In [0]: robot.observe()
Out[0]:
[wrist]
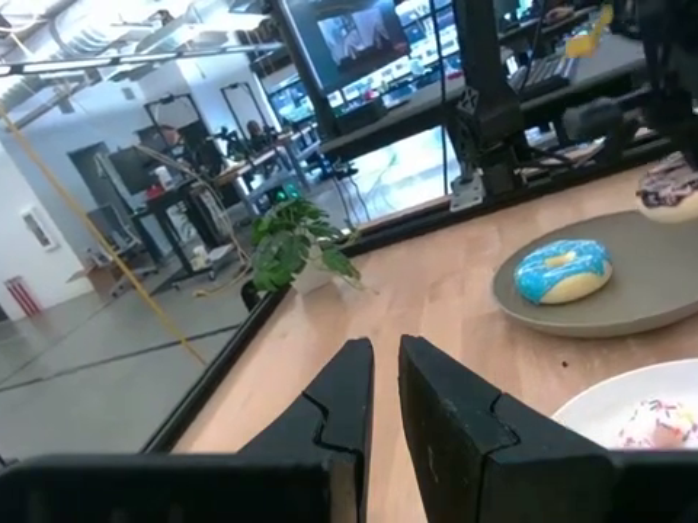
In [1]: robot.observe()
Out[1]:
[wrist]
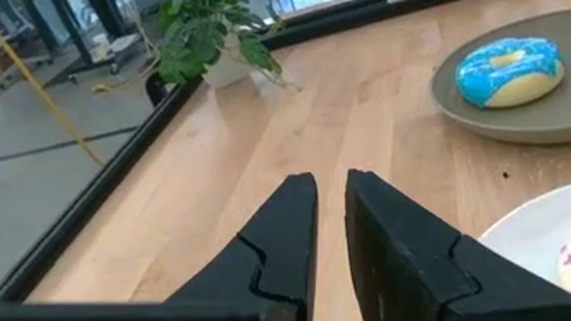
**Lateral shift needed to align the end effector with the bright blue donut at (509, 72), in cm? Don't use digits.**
seventeen centimetres right

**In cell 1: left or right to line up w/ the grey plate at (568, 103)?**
right

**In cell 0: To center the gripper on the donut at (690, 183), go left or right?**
right

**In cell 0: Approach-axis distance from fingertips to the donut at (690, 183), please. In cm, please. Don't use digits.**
twenty-seven centimetres

